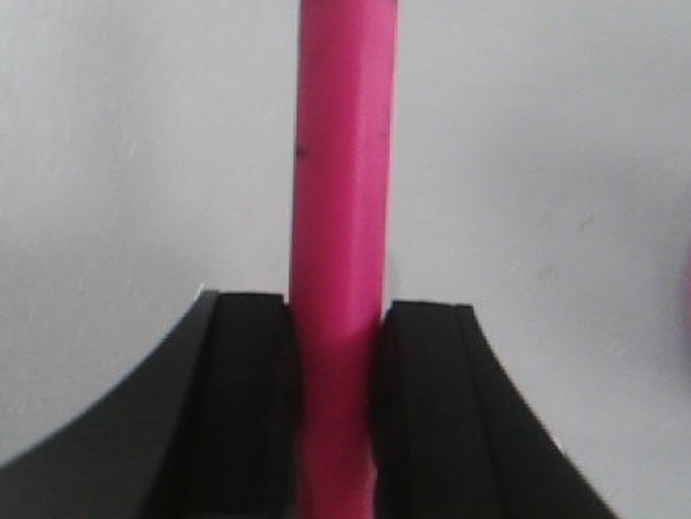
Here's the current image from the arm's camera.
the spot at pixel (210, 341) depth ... 0.10 m
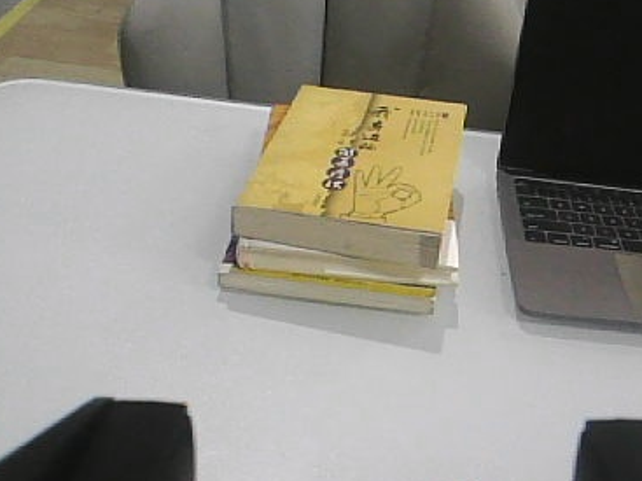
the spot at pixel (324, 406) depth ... 0.52 m
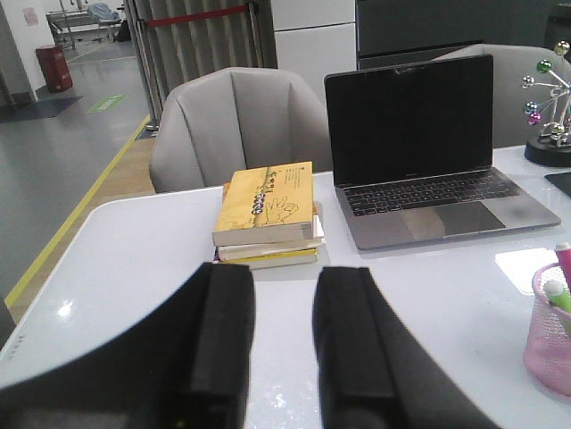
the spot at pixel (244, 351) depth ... 0.08 m
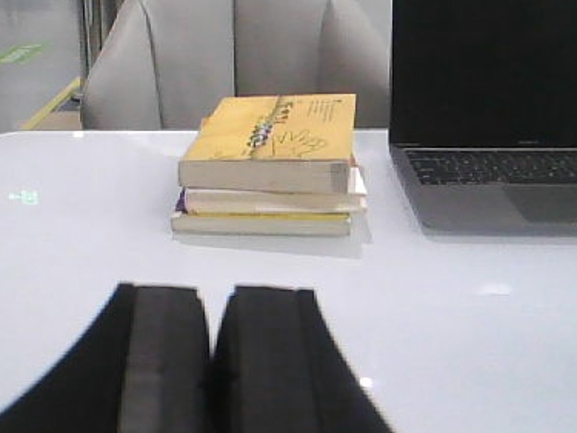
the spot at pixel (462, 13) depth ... 0.81 m
